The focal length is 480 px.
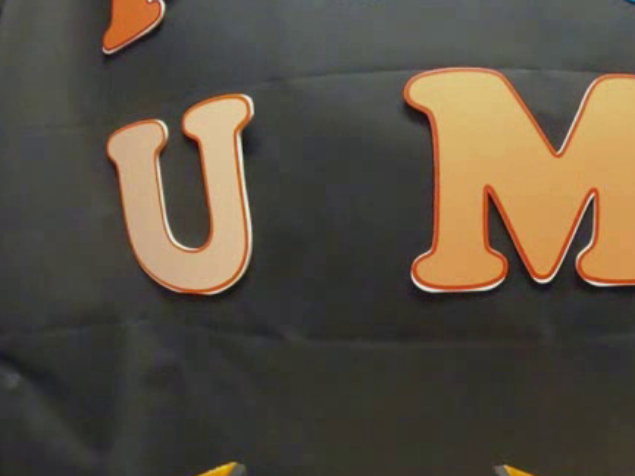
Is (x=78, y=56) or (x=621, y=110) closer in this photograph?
(x=621, y=110)

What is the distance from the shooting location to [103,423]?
2.353 feet

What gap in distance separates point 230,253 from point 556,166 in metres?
0.454

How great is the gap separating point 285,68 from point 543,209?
40.9cm

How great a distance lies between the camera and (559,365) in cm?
53.1

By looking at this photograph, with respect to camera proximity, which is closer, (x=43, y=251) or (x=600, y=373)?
(x=600, y=373)

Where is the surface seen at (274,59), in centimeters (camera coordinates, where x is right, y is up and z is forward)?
(-6.8, 29.3, 63.4)

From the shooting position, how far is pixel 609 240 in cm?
50.1

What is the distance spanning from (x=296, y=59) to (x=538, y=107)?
33.6cm

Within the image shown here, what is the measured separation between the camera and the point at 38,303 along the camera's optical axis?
2.299ft

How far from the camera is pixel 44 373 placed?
0.698 m

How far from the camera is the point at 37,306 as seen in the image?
70.0 centimetres

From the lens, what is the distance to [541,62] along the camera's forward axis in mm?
521

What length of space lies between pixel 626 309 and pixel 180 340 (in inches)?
25.28

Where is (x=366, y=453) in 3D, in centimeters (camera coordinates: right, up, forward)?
(6.5, -35.0, 60.7)

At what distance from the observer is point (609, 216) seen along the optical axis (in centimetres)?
50.0

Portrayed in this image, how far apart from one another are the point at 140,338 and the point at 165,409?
0.136 m

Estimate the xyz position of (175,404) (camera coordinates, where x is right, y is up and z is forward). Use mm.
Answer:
(-235, -297, 689)

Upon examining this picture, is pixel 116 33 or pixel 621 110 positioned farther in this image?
pixel 116 33

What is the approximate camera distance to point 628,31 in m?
0.469

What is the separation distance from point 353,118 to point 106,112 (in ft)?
1.443
